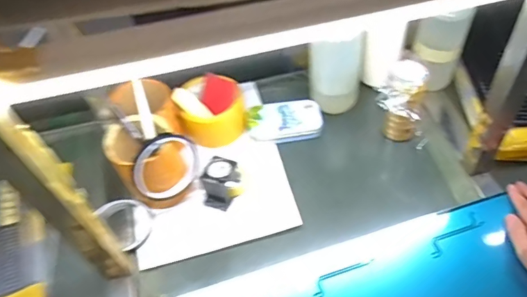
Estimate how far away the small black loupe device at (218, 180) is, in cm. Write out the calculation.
Opposite edges: (221, 156), (221, 210)
True size ≈ 7.3 cm
Size in the image = 210 − 156 = 54 px
Focal length ≈ 430 px
Depth = focal length × true size / size in the image = 430 × 7.3 / 54 = 58.1 cm
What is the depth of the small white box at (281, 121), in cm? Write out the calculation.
Opposite edges: (249, 127), (323, 118)
True size ≈ 11.4 cm
Size in the image = √((323 − 249)² + (127 − 118)²) = 75 px
Depth = focal length × true size / size in the image = 430 × 11.4 / 75 = 65.4 cm
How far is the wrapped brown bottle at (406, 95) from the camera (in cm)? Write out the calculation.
Opposite edges: (411, 58), (392, 141)
True size ≈ 11.9 cm
Size in the image = √((411 − 392)² + (141 − 58)²) = 85 px
Depth = focal length × true size / size in the image = 430 × 11.9 / 85 = 60.2 cm
